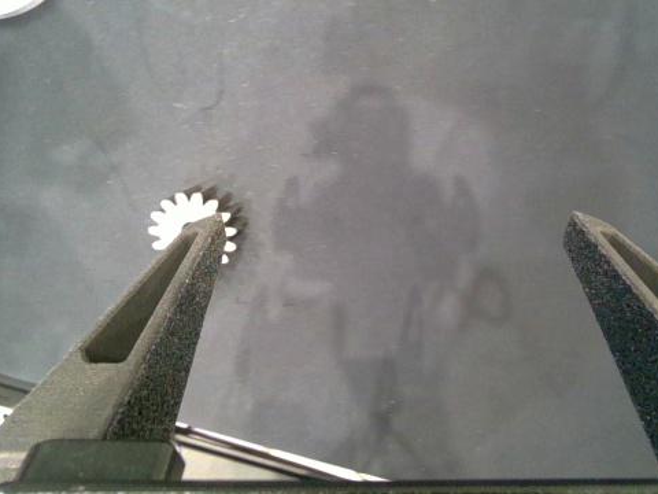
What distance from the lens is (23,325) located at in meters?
0.329

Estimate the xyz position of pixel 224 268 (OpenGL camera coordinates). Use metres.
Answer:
(-0.070, -0.014, -0.305)

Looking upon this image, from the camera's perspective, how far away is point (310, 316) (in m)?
0.311

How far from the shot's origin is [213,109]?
0.903ft

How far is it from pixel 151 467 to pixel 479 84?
0.262 metres

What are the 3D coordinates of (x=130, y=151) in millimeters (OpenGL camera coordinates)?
(-124, 60, -287)

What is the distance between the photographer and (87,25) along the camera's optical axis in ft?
0.876

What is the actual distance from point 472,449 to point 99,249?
308 mm

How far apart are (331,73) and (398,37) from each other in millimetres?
44

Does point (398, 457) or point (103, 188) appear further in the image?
point (398, 457)

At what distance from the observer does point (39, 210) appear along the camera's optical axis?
30.3cm

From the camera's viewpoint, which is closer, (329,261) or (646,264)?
(646,264)

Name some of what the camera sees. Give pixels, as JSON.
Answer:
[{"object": "larger gear", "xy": [184, 221]}]

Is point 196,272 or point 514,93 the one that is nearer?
point 196,272

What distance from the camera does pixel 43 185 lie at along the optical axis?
0.975 ft

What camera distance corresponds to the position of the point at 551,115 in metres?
0.262

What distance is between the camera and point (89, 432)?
66 mm

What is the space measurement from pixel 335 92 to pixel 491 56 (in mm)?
94
